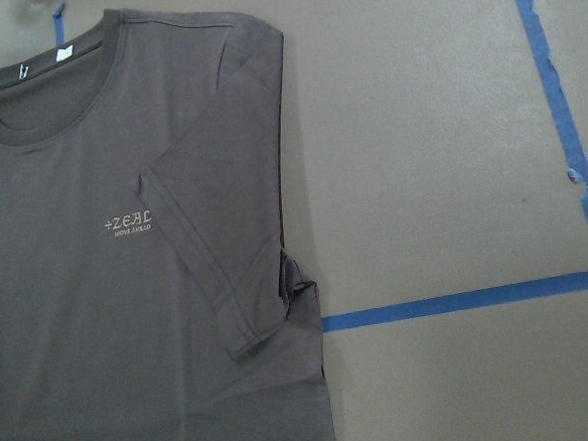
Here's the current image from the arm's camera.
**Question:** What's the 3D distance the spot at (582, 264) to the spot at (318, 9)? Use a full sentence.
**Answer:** In the real scene, the spot at (582, 264) and the spot at (318, 9) are separated by 257 mm, point to point.

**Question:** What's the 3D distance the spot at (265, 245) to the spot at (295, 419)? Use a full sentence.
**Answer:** In the real scene, the spot at (265, 245) and the spot at (295, 419) are separated by 115 mm, point to point.

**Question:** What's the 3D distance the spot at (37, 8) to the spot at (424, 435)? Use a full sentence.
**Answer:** In the real scene, the spot at (37, 8) and the spot at (424, 435) are separated by 532 mm, point to point.

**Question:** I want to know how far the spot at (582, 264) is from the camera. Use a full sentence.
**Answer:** Judging by eye, the spot at (582, 264) is 258 mm from the camera.

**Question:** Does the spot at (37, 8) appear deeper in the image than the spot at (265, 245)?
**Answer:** yes

